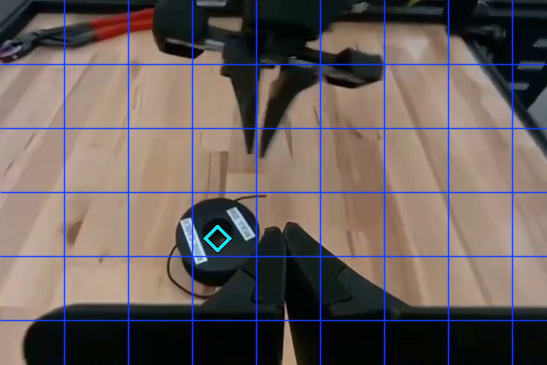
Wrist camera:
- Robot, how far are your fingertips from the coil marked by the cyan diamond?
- approximately 168 millimetres
